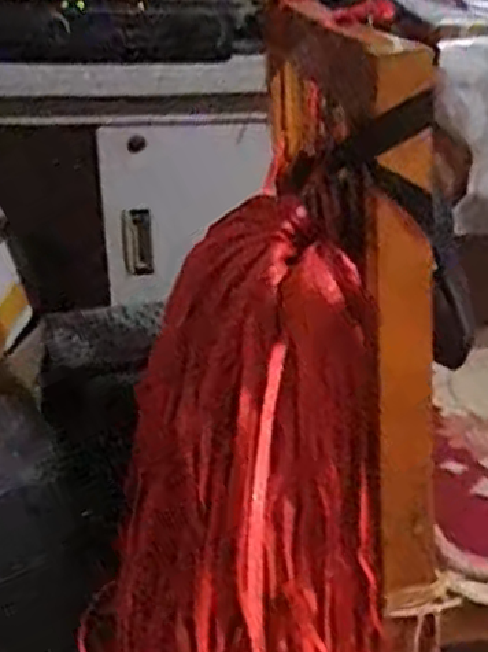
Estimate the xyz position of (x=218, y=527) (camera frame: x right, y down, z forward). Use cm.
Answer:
(-1.9, 15.5, 69.6)

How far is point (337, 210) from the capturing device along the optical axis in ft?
2.119

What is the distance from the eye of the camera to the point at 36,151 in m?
1.335

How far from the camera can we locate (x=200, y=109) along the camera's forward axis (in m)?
1.290

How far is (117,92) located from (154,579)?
2.386 feet

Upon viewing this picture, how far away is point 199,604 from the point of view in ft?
2.320

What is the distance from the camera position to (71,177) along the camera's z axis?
138.2cm

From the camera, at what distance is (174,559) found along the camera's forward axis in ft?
2.390

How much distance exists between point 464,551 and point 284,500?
16.6cm

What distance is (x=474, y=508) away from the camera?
773 millimetres

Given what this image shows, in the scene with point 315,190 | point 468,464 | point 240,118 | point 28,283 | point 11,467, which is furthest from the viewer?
point 28,283

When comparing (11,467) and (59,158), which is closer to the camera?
(11,467)

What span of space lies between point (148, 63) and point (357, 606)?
2.689 feet

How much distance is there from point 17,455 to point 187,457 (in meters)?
0.471

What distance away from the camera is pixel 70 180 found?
1.387m

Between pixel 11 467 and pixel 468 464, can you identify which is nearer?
pixel 468 464

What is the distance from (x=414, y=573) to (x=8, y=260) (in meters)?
0.928

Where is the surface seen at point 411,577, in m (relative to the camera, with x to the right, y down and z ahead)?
(0.131, 0.196, 0.696)

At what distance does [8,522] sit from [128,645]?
0.414m

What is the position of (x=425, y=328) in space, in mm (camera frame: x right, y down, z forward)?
(124, 2, 617)

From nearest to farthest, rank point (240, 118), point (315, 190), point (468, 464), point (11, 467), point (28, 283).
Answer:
point (315, 190) < point (468, 464) < point (11, 467) < point (240, 118) < point (28, 283)

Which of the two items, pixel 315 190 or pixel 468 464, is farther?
pixel 468 464

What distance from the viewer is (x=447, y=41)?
1.034 metres
